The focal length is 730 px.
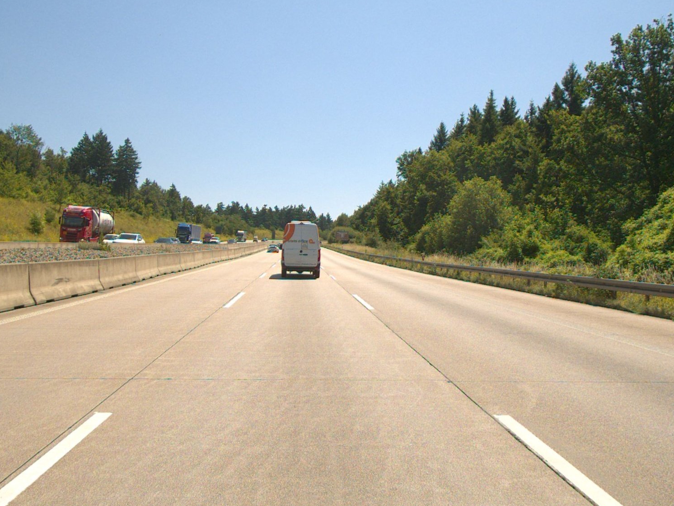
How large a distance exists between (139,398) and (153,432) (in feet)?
4.17

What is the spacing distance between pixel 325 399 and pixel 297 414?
764mm

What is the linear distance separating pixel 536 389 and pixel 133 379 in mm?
4585

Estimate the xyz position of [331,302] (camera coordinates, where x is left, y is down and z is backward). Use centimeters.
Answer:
(16, 132, -2041)

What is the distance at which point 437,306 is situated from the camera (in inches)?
768

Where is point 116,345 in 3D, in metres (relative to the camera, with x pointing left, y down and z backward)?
(3.38, 1.35, -11.15)

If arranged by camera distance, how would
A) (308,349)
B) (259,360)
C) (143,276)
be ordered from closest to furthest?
(259,360), (308,349), (143,276)

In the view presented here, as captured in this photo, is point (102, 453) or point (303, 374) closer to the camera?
point (102, 453)

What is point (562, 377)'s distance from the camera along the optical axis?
8.88 meters

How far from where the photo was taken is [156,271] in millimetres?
35312

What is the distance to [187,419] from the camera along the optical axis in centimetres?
647

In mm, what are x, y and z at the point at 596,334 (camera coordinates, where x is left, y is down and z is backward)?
(-4751, 1422, -13454)

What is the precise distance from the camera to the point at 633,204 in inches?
2248

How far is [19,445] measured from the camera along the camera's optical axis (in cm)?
559

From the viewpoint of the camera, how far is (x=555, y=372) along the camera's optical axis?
9228 mm

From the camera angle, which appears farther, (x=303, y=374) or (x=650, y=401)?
(x=303, y=374)

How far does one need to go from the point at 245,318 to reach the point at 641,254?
67.0 feet

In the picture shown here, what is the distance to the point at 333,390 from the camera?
7.84 meters

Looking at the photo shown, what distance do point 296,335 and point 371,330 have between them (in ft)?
5.35

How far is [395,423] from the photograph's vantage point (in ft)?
21.0

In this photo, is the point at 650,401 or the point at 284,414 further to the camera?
the point at 650,401

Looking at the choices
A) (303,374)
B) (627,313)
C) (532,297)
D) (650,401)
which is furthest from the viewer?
(532,297)

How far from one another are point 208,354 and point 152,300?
10409 mm
